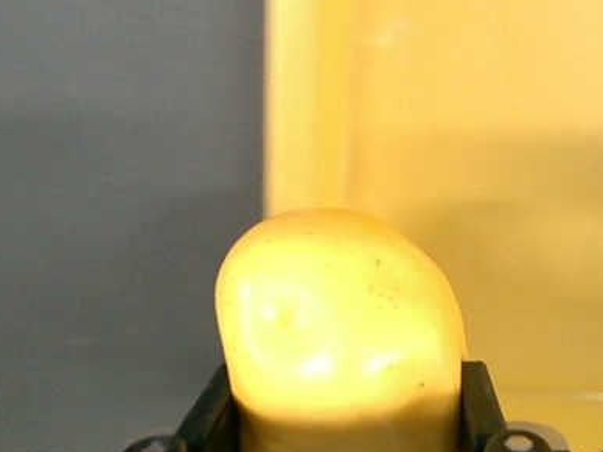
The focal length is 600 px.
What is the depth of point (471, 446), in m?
0.127
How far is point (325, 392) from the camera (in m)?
0.134
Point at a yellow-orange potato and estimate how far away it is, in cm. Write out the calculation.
Position in the image: (338, 356)
Opposite edges: (235, 399), (462, 363)
Size in the image = √((462 - 235)² + (399 - 363)²) = 230 px
Actual size ≈ 5.5 cm
Depth = focal length × actual size / size in the image = 600 × 5.5 / 230 = 14.3 cm
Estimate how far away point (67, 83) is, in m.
0.227
